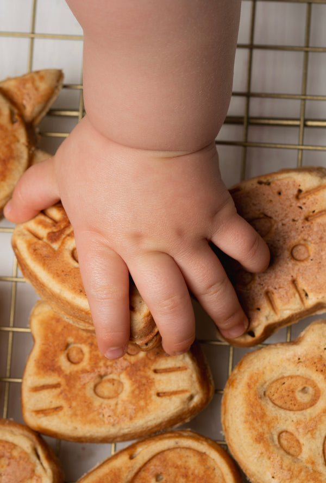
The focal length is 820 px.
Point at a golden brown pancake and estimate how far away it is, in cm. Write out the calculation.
Location: (106, 384)
Endpoints: (23, 375), (209, 399)
Apparent size = √((209 - 23)² + (399 - 375)²) = 188 px
True size ≈ 6.3 cm
Depth = focal length · true size / apparent size = 820 · 6.3 / 188 = 27.5 cm
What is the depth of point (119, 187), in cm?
24.4
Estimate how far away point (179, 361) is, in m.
0.274
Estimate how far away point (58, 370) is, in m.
0.279
